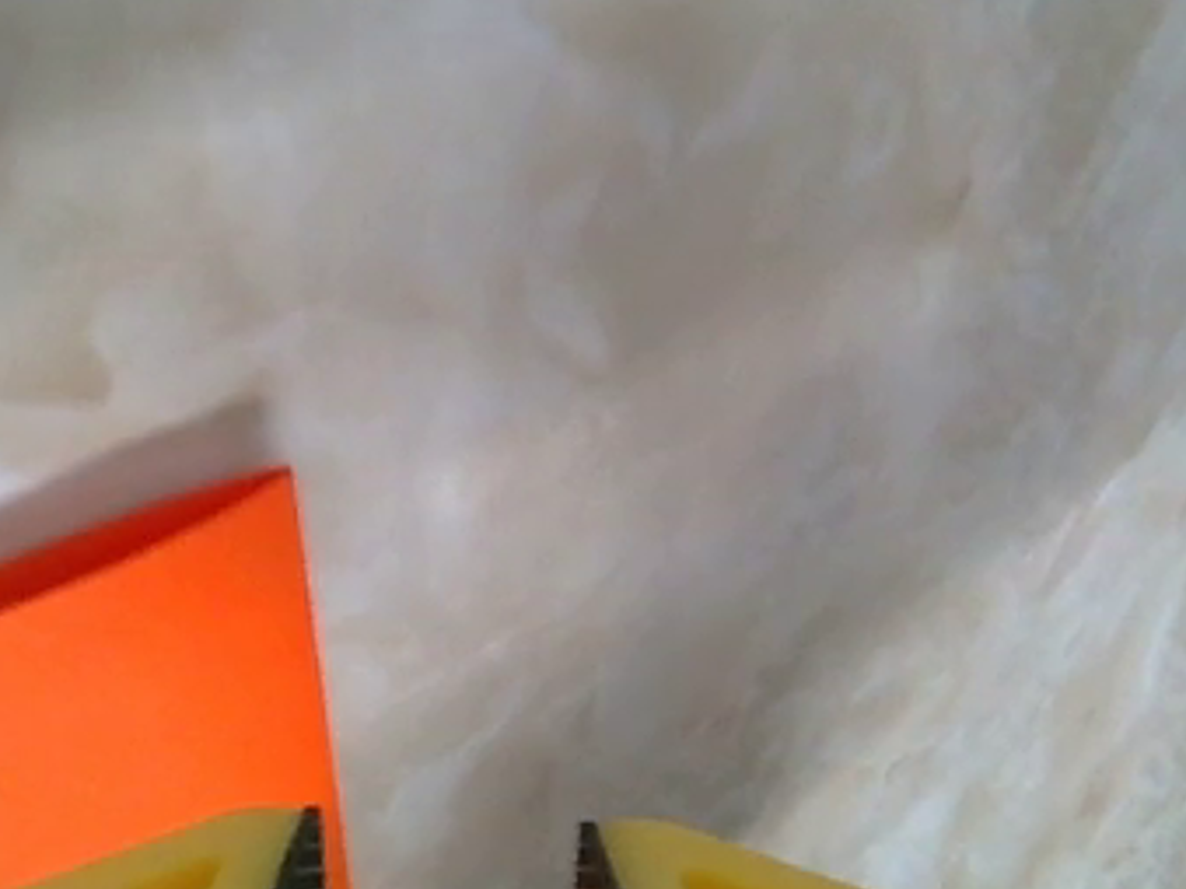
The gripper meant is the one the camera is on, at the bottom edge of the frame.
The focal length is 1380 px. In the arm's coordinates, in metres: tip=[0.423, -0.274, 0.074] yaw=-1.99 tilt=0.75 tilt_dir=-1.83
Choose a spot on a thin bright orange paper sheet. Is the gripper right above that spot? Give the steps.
Thin bright orange paper sheet: pixel (110, 691)
Where the gripper would land: (62, 587)
Gap right in the picture ≈ 0.005 m
Gap up in the picture ≈ -0.013 m
Picture right, in the arm's axes = (cos(yaw), sin(yaw)) = (cos(-1.99), sin(-1.99)) = (-0.407, -0.913)
Picture up, in the arm's axes = (-sin(yaw), cos(yaw)) = (0.913, -0.407)
Move = gap right × picture right + gap up × picture up = 0.005 × (-0.407, -0.913) + (-0.013) × (0.913, -0.407) = (-0.014, 0.001) m
Goal = tip + move = (0.423, -0.274) + (-0.014, 0.001) = (0.409, -0.273) m
Length of the move = √((-0.014)² + 0.001²) = 0.014 m
Lined up (within 0.02 m)? 0.014 < 0.02, so yes
